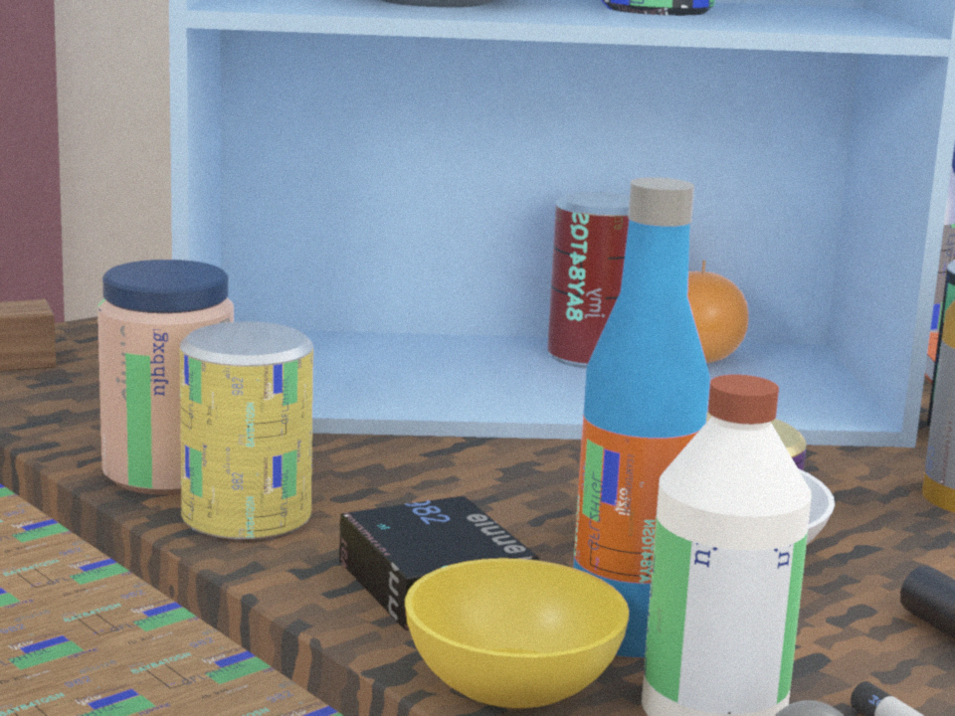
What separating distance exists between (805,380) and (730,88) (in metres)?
0.228

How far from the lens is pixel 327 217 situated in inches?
50.01

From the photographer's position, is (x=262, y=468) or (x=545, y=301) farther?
(x=545, y=301)

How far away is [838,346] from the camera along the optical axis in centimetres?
128.7

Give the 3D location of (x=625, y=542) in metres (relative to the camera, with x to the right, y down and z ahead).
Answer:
(0.071, 0.089, 0.801)

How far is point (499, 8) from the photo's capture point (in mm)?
1118

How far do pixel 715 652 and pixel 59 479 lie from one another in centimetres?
45.8

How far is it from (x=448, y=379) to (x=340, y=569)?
313mm

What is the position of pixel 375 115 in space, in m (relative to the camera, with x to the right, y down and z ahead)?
(-0.077, -0.182, 1.249)

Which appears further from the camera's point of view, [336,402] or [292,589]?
[336,402]

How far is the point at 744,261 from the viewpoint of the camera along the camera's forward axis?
1296 millimetres

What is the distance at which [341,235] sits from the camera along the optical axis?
4.182ft

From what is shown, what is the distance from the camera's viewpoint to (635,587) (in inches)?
31.76

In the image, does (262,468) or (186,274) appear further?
(186,274)

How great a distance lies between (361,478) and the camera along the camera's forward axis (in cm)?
103.0

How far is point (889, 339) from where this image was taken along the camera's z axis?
1.156 meters

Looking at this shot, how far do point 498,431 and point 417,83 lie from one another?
0.293 m
